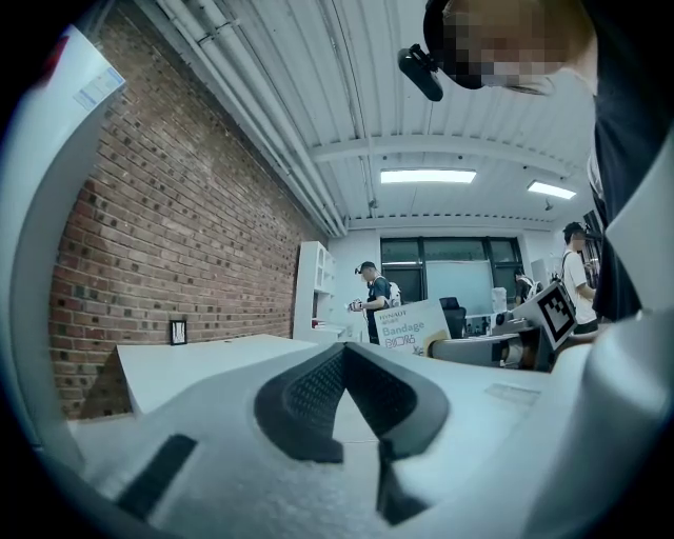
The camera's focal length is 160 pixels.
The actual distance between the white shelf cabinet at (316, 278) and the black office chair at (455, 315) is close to 204.5 centimeters.
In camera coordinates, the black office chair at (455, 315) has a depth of 193.7 centimeters.
